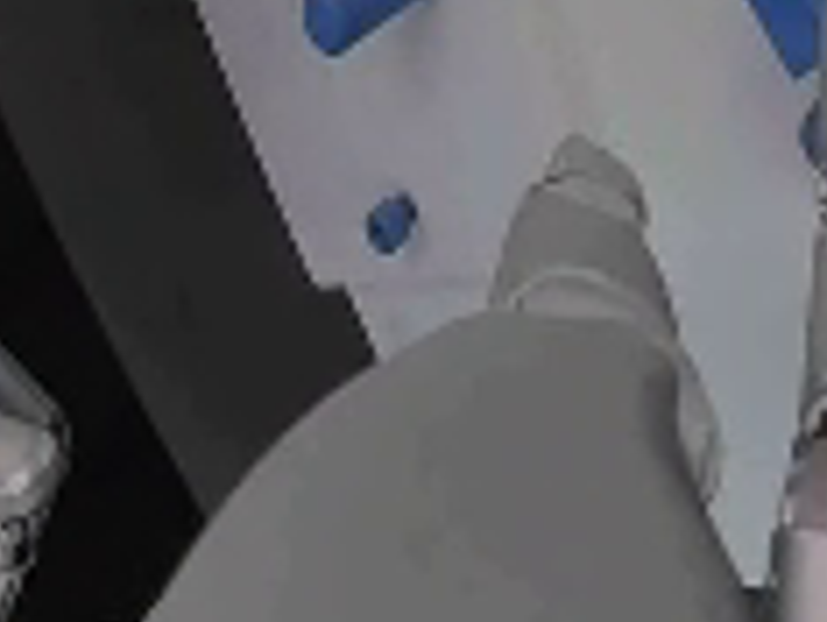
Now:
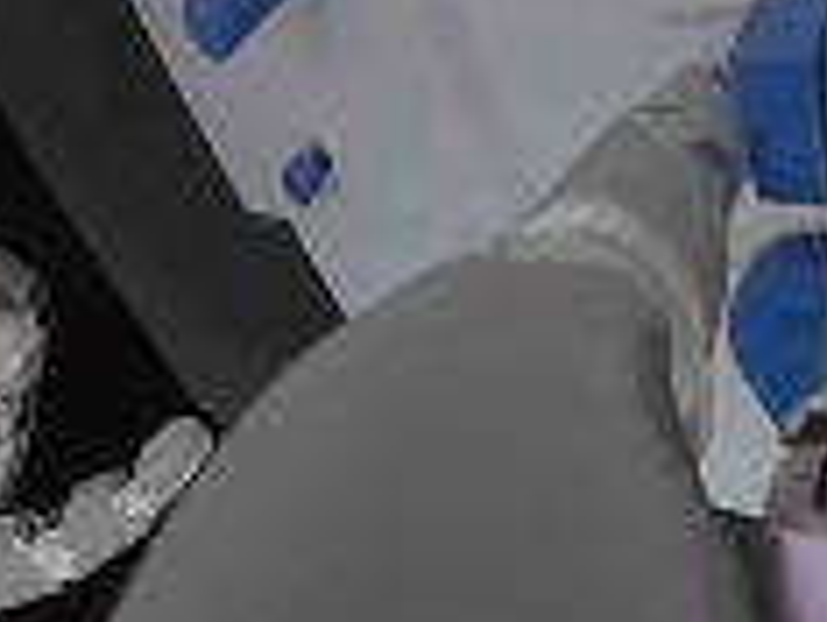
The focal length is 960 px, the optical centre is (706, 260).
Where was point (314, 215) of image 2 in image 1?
[391, 269]
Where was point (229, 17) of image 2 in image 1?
[353, 5]
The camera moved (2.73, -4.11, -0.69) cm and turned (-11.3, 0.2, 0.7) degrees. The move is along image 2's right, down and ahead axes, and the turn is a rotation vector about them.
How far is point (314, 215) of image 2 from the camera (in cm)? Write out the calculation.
Match in image 1: (391, 269)
Lens distortion: too large to triangulate
Depth ≈ 30.2 cm
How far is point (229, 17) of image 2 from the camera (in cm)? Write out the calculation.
Match in image 1: (353, 5)
Lens distortion: too large to triangulate
Depth ≈ 20.3 cm
